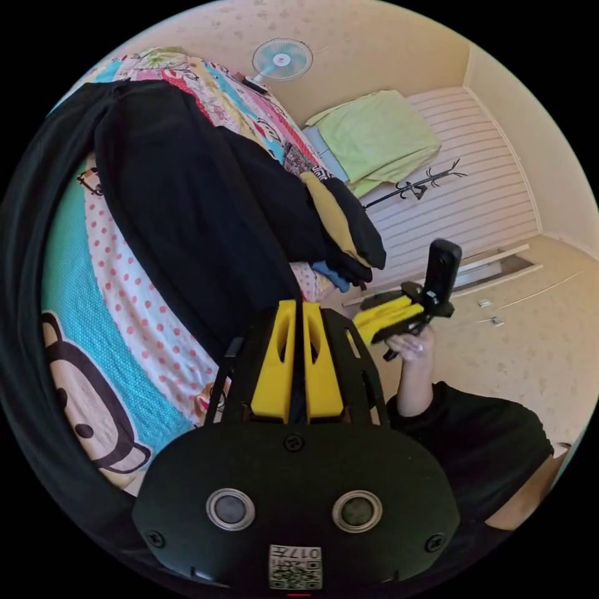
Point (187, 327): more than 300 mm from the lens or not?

no

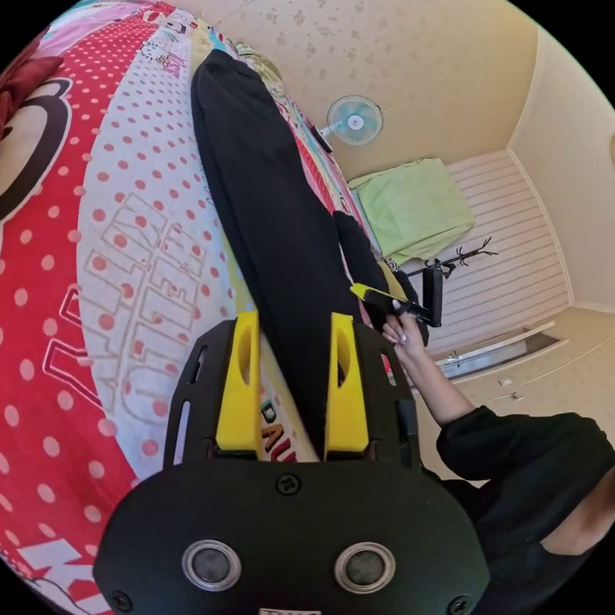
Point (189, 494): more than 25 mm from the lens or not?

yes

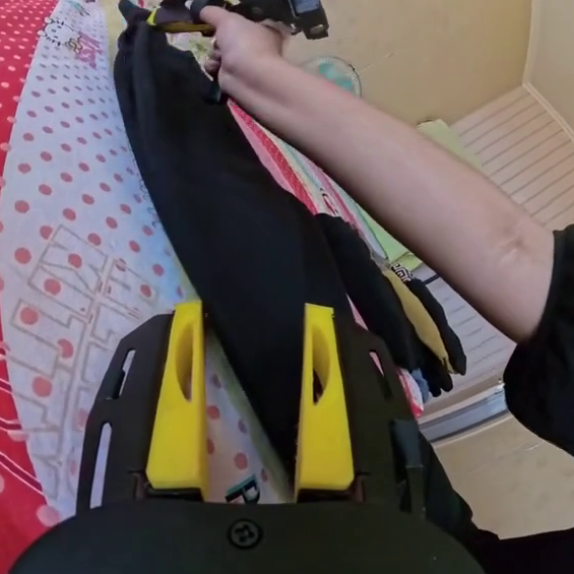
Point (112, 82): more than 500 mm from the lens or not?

no

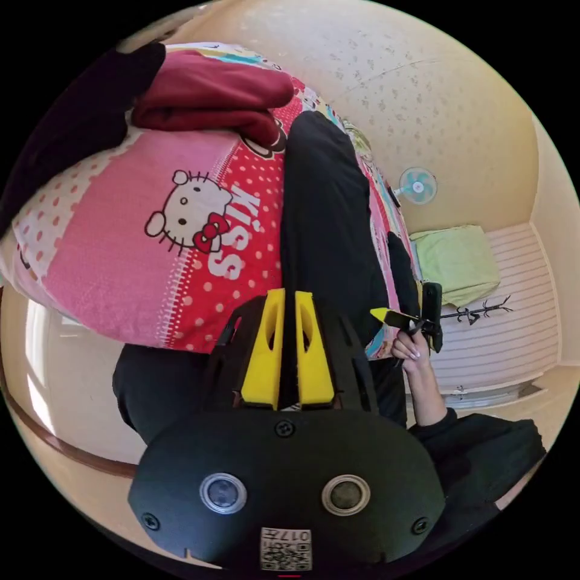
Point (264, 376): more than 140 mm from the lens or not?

no

